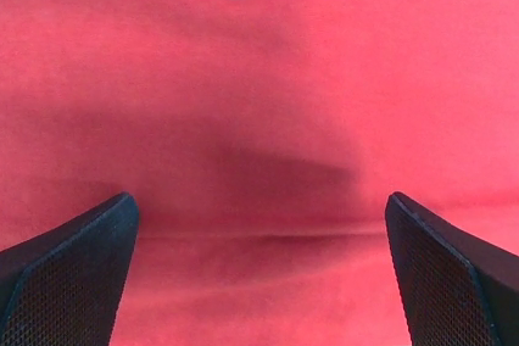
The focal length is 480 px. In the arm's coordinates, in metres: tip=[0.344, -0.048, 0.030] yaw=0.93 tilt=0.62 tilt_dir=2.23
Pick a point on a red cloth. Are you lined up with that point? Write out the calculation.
Red cloth: at (257, 39)
Spot straight below the gripper: (251, 186)
Gap right in the picture ≈ 0.003 m
Gap up in the picture ≈ 0.050 m
Picture right, in the arm's axes = (cos(yaw), sin(yaw)) = (cos(0.93), sin(0.93)) = (0.598, 0.802)
Picture up, in the arm's axes = (-sin(yaw), cos(yaw)) = (-0.802, 0.598)
Move = gap right × picture right + gap up × picture up = 0.003 × (0.598, 0.802) + 0.050 × (-0.802, 0.598) = (-0.038, 0.032) m
Target = tip + move = (0.344, -0.048) + (-0.038, 0.032) = (0.306, -0.016) m
Length of the move = √((-0.038)² + 0.032²) = 0.050 m
Lined up (within 0.02 m)? 0.050 ≥ 0.02, so no
